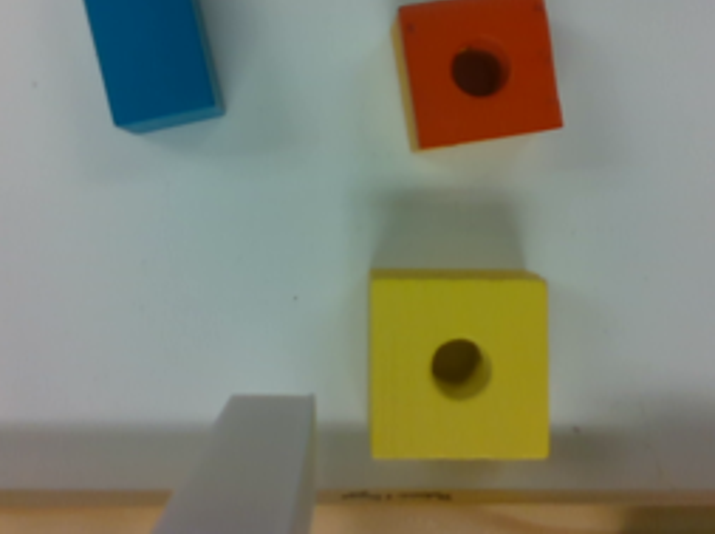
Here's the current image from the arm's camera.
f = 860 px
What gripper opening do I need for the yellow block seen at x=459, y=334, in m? Maybe 0.049 m.
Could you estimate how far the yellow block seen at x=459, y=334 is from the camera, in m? The depth is 0.241 m.
